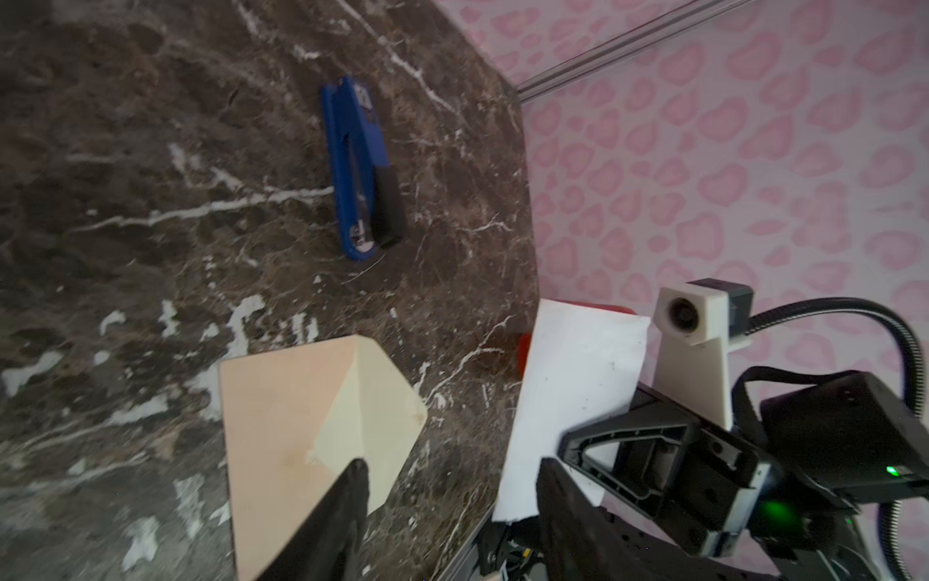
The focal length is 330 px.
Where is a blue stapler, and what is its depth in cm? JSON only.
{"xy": [369, 204], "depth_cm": 28.8}
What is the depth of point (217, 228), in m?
0.225
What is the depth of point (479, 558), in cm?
45.6
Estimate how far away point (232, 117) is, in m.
0.238
